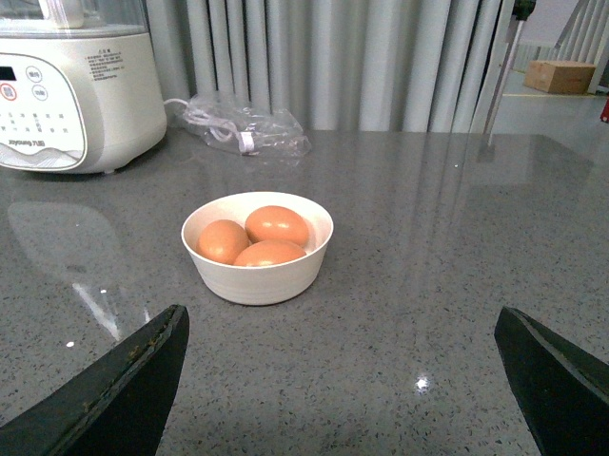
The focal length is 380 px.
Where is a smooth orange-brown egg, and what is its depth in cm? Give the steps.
Location: (269, 222)
Edges: (246, 221), (306, 227)
Size in the image = sqrt((306 - 246)**2 + (227 - 221)**2) = 60 px
Actual size ~ 5.3 cm
Depth = focal length * actual size / size in the image = 380 * 5.3 / 60 = 33.6 cm
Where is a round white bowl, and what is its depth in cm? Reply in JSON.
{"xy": [263, 285], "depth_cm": 26.5}
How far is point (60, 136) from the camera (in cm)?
44.0
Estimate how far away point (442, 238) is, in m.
0.38
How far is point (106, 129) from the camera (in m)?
0.46
